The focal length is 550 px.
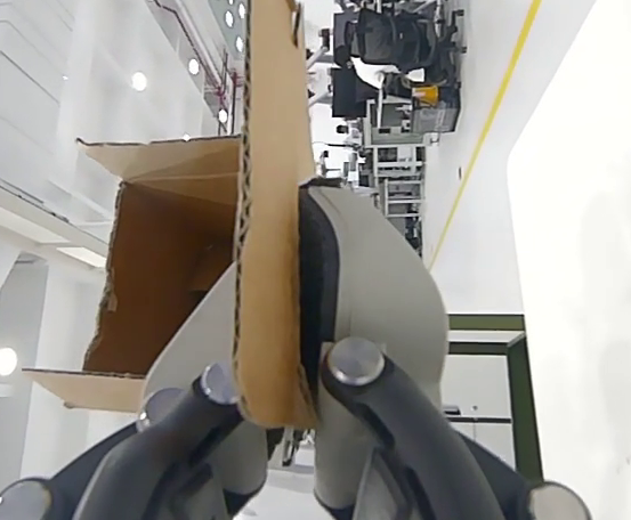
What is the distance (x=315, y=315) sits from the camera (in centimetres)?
10.8

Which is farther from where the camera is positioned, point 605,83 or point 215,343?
point 605,83

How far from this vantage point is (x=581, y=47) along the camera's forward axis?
0.433 m

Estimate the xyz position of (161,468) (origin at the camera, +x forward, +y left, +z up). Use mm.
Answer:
(76, 21, -29)

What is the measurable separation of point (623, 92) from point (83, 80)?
546.4 centimetres

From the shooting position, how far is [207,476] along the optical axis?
0.086 metres

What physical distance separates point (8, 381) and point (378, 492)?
202.99 inches

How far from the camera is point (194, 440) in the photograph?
0.269ft

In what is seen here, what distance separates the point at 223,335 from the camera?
10.2 centimetres

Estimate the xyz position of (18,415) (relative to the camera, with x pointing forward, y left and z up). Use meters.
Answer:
(4.393, 2.377, -1.243)

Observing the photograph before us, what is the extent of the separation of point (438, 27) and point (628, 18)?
309.8 centimetres

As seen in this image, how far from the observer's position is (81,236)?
14.342 ft

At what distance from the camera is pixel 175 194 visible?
0.212 meters

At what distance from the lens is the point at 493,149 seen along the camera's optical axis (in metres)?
2.524

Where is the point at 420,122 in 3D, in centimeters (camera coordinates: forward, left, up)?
(329.1, -64.8, 85.3)

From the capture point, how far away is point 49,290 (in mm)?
4713

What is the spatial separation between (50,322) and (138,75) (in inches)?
108.88

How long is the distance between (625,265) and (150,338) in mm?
336

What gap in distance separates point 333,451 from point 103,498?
39 millimetres
